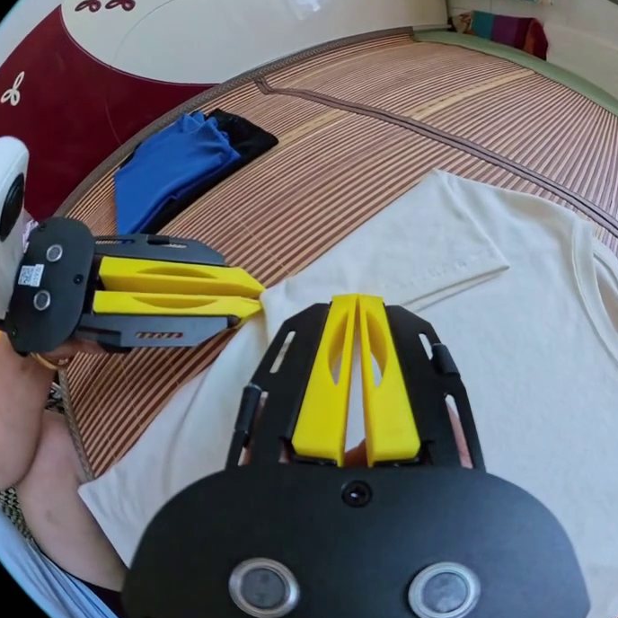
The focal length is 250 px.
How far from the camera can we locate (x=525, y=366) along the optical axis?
0.476ft

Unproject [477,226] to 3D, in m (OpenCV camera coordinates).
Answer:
(0.159, -0.080, 0.197)

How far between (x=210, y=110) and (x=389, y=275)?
76.1 cm

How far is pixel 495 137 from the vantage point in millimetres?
273

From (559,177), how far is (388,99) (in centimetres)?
37.1

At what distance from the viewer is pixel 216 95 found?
571mm

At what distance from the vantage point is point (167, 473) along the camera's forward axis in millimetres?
203

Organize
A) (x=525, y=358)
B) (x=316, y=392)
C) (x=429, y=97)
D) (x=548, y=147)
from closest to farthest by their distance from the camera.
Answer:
(x=316, y=392) → (x=525, y=358) → (x=548, y=147) → (x=429, y=97)

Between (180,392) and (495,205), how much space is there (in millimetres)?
376

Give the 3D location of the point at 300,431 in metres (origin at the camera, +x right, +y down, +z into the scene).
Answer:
(-0.003, 0.033, 0.065)

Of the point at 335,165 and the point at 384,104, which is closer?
the point at 335,165

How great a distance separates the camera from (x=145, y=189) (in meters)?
0.407

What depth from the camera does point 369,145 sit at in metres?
0.332

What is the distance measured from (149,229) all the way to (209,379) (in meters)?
0.322

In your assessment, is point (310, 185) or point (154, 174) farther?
point (154, 174)

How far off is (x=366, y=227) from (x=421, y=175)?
13.0 cm

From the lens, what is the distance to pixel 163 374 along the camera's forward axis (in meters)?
0.259

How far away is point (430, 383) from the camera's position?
0.229 feet

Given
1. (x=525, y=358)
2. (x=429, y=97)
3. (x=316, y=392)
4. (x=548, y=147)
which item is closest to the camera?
(x=316, y=392)

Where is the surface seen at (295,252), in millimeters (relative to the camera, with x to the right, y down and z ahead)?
(-16, -60, 268)

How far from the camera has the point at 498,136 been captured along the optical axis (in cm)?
27.3

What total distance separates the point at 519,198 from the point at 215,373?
1.157 ft

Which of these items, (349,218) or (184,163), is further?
(184,163)
